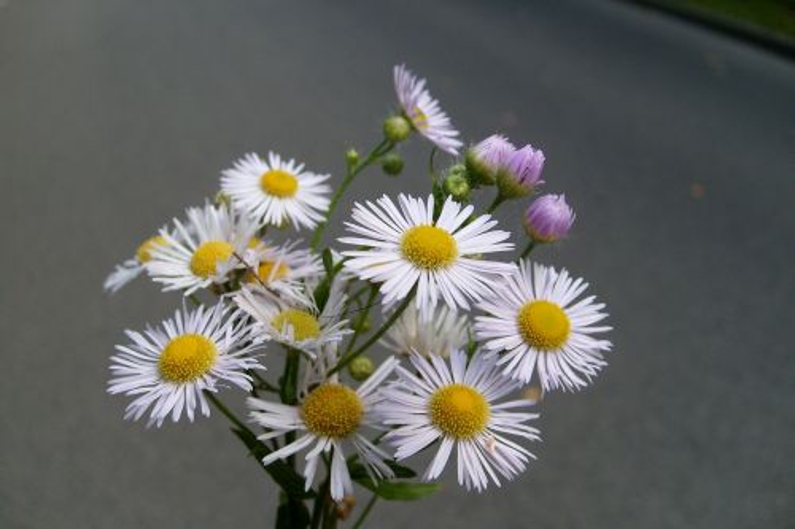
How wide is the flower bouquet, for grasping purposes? 0.056 metres
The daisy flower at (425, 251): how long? 0.020 metres
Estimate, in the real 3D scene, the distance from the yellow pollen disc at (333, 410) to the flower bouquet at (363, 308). 0.013 metres
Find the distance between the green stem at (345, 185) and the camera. 0.147 metres
